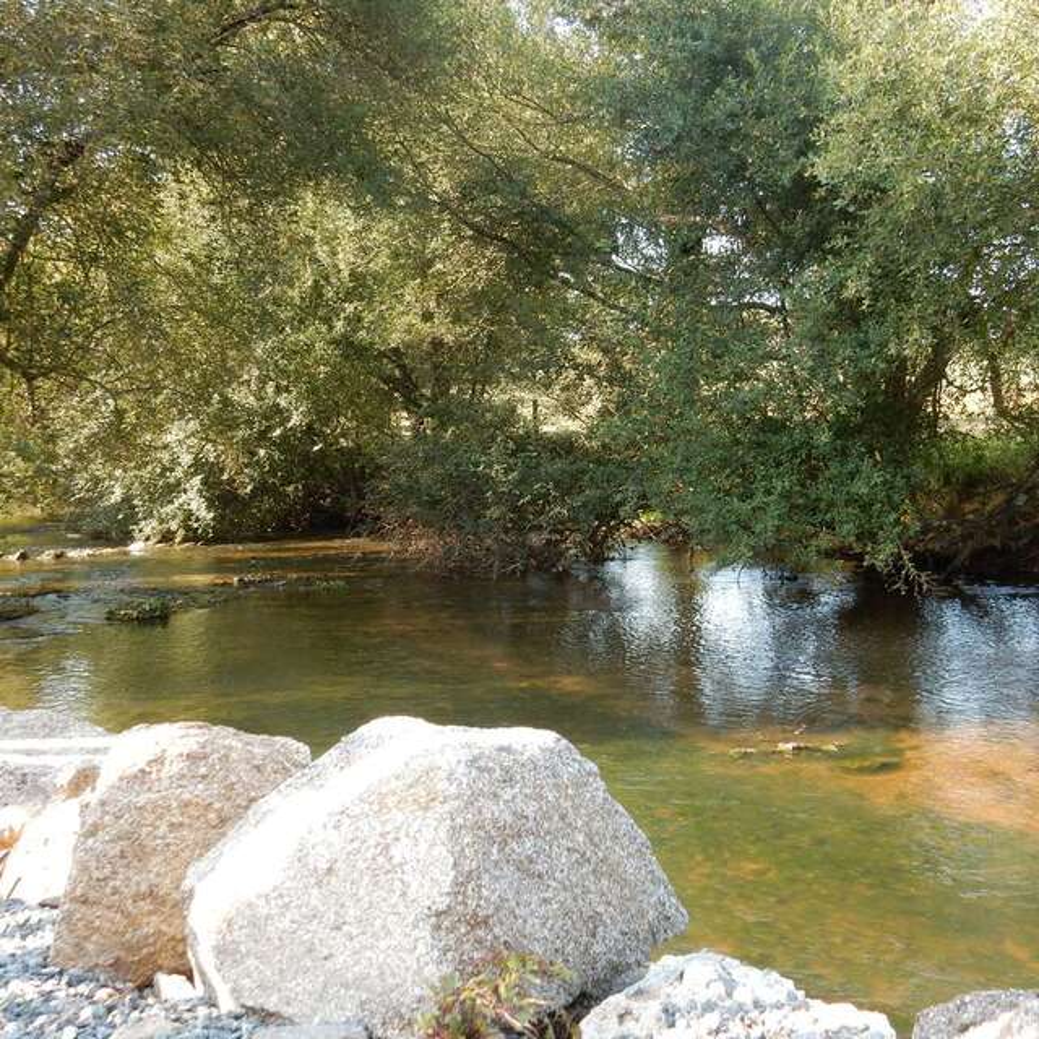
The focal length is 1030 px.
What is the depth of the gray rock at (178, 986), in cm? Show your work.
Edges: (152, 987), (199, 992)
Actual span ≈ 20.9 cm
Apparent span = √((199 - 152)² + (992 - 987)²) = 47 px
Distance = focal length × actual span / apparent span = 1030 × 20.9 / 47 = 458.0 cm
